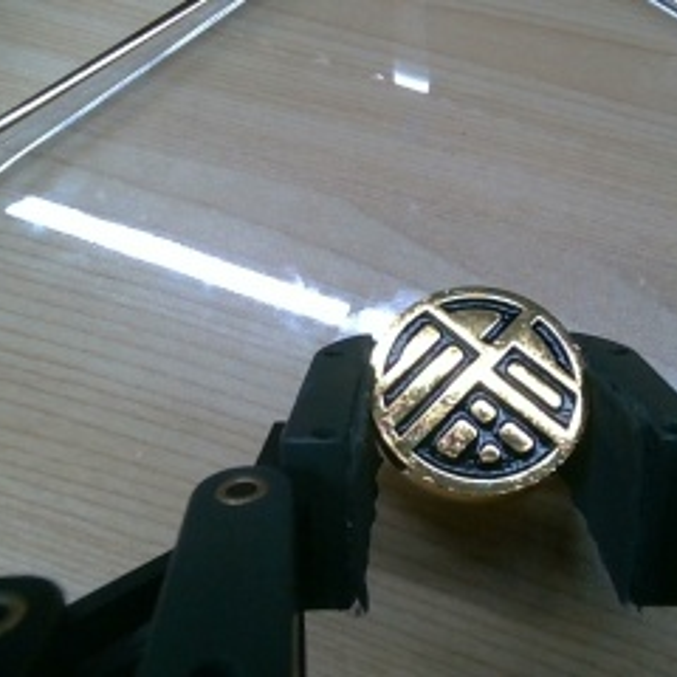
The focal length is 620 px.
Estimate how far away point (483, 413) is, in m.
0.09
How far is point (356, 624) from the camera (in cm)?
10.5
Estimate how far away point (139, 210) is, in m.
0.14
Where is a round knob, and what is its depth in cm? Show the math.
Position in the image: (478, 393)
Endpoints: (478, 289), (478, 495)
Size in pixels = 495 - 289 = 206 px
Real size: about 3.0 cm
Distance = focal length * real size / size in pixels = 620 * 3.0 / 206 = 9.0 cm
